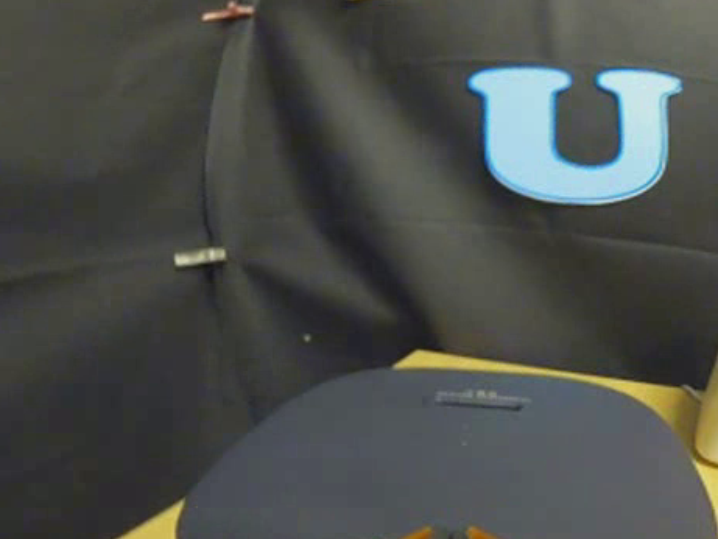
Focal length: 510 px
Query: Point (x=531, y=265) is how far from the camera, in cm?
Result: 78.7 cm.
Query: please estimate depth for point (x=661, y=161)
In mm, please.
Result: 655 mm.
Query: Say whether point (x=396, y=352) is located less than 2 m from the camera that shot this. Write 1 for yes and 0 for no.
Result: 1
